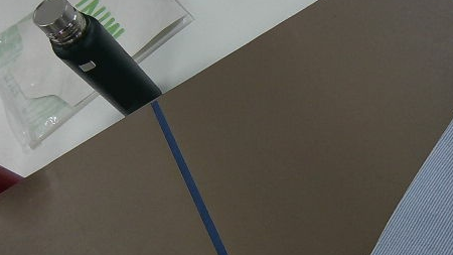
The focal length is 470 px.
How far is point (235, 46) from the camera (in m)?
0.785
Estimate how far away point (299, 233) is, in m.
0.505
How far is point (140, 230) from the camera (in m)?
0.554
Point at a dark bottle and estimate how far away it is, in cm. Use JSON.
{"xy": [81, 41], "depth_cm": 61.5}
